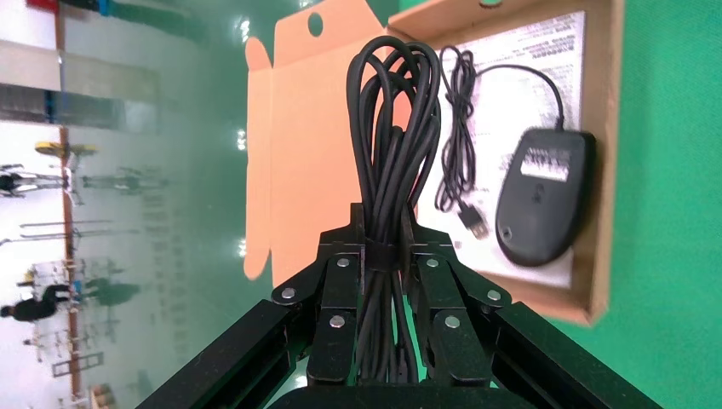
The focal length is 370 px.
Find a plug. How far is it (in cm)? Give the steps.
Location: (470, 215)
Endpoints: (462, 202), (483, 238)
Size in pixels = √((483 − 462)² + (238 − 202)²) = 42 px
Physical size ≈ 3.6 cm
Distance = focal length × physical size / size in pixels = 370 × 3.6 / 42 = 31.7 cm
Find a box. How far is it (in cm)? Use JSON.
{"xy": [301, 165], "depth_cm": 42.8}
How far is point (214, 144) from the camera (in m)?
0.601
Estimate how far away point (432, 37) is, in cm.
33.6
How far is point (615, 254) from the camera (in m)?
0.255
